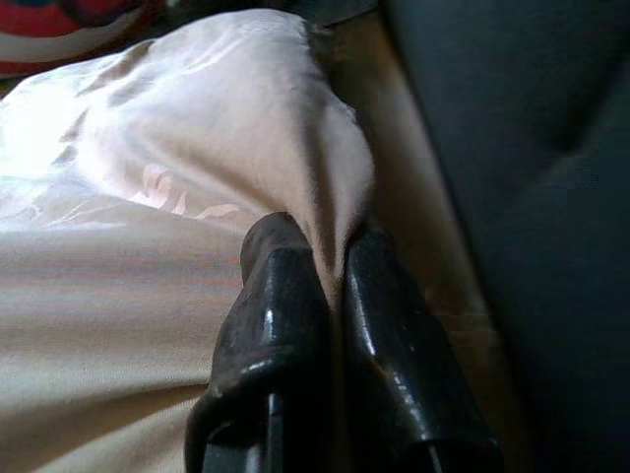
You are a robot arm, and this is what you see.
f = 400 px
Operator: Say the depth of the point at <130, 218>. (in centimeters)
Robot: Roughly 12.1 cm from the viewpoint.
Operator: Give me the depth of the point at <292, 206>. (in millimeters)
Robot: Somewhere near 88 mm.
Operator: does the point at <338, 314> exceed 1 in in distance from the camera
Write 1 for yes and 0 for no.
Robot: 1
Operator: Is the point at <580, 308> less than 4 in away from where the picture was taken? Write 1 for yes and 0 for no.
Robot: 0
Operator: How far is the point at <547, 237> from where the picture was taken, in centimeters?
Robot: It's roughly 19.7 cm from the lens.
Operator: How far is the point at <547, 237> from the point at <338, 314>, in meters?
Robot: Close to 0.176 m.
